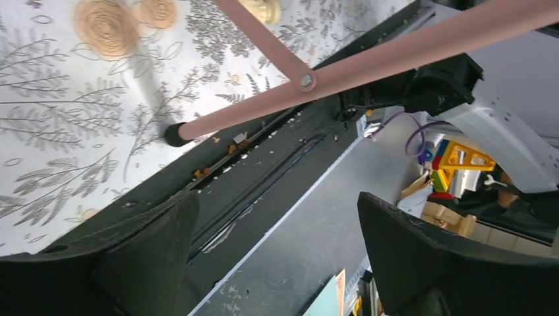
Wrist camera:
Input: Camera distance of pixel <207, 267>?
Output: 31 cm
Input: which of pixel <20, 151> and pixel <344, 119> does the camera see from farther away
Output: pixel <344, 119>
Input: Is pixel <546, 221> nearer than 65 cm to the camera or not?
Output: yep
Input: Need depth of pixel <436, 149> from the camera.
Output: 85 cm
